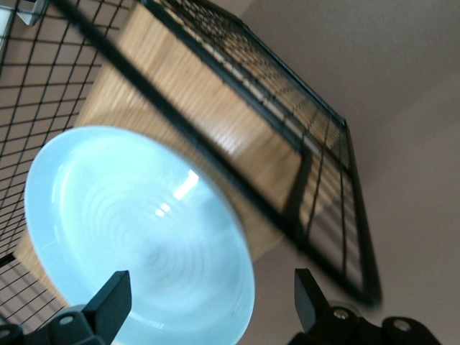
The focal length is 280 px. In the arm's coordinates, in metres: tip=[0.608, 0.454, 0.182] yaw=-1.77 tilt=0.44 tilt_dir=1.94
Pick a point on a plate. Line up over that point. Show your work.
Plate: at (136, 236)
Going straight down, the gripper lands at: (224, 257)
Error right in the picture: about -0.069 m
Error up in the picture: about 0.001 m
Picture right, in the arm's axes = (cos(yaw), sin(yaw)) = (cos(-1.77), sin(-1.77)) = (-0.198, -0.980)
Picture up, in the arm's axes = (-sin(yaw), cos(yaw)) = (0.980, -0.198)
Move = error right * picture right + error up * picture up = -0.069 * (-0.198, -0.980) + 0.001 * (0.980, -0.198) = (0.015, 0.067) m
New position = tip + move = (0.608, 0.454) + (0.015, 0.067) = (0.623, 0.521) m
Distance to move = sqrt(0.015^2 + 0.067^2) = 0.069 m
Lined up to begin with (within 0.02 m)? 0.069 >= 0.02, so no
